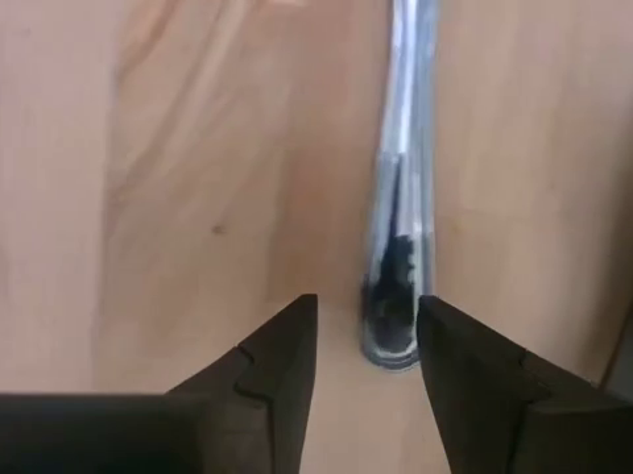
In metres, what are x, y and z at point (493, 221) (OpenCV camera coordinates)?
(0.049, -0.004, 0.116)

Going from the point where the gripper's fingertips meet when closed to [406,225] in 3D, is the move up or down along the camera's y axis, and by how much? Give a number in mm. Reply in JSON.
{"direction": "up", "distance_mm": 22}

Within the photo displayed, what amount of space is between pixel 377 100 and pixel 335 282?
50 mm

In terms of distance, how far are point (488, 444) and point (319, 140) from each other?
0.261 ft

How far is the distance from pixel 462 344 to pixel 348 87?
71 millimetres

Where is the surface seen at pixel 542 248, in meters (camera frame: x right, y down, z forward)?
(0.064, 0.003, 0.117)

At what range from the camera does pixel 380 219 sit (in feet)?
0.379

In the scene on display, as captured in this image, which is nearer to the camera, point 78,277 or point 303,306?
point 303,306

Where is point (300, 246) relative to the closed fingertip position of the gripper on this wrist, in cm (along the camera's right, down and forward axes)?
(-1.9, -1.6, 0.8)

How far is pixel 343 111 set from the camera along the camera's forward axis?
11.2 centimetres

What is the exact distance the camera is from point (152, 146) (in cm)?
11.3

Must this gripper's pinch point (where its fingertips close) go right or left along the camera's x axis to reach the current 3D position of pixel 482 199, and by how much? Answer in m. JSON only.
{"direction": "right", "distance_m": 0.030}

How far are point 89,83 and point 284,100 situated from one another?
0.164 ft

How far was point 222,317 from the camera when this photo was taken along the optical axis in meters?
0.119

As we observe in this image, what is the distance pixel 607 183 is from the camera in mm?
115

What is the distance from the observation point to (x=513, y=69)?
111mm

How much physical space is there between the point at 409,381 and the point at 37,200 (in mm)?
113

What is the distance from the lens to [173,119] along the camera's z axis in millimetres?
112

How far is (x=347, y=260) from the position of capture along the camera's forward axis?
11.7cm

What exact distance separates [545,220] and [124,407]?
0.378ft

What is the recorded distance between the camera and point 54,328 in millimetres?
120

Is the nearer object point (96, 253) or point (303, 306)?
point (303, 306)

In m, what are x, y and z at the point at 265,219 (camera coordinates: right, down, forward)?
(-0.014, -0.005, 0.116)

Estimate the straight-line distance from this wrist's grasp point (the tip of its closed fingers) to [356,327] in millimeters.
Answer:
14
